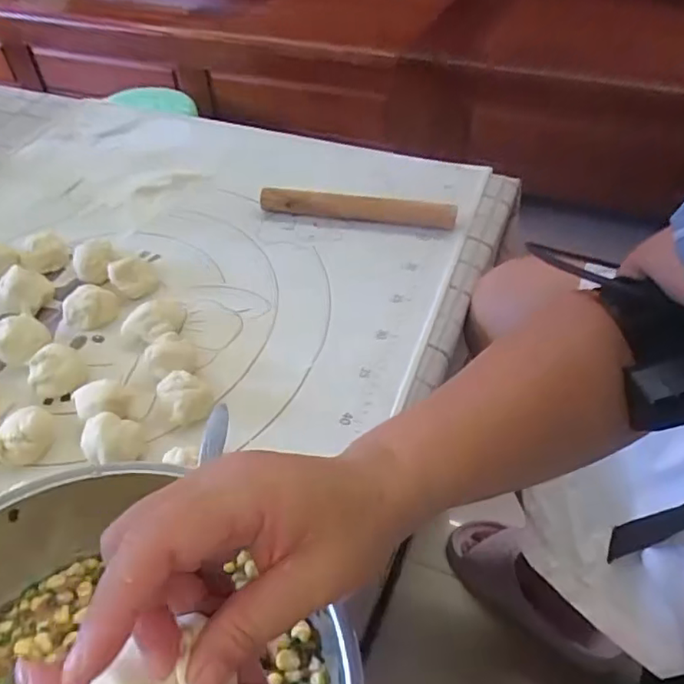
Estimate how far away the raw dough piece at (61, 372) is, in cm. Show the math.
Edge pixels: (31, 389), (78, 353)
Real size ≈ 5.0 cm
Apparent size = sqrt((78 - 31)^2 + (389 - 353)^2) = 59 px
Focal length ≈ 590 px
Distance from the camera = focal length * real size / apparent size = 590 * 5.0 / 59 = 50.0 cm
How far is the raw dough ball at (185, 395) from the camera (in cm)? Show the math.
Edge pixels: (156, 400), (214, 400)
Real size ≈ 4.7 cm
Apparent size = 214 - 156 = 58 px
Distance from the camera = focal length * real size / apparent size = 590 * 4.7 / 58 = 47.8 cm
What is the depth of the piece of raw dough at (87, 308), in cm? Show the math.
Edge pixels: (62, 308), (120, 308)
Real size ≈ 5.4 cm
Apparent size = 120 - 62 = 58 px
Distance from the camera = focal length * real size / apparent size = 590 * 5.4 / 58 = 54.9 cm
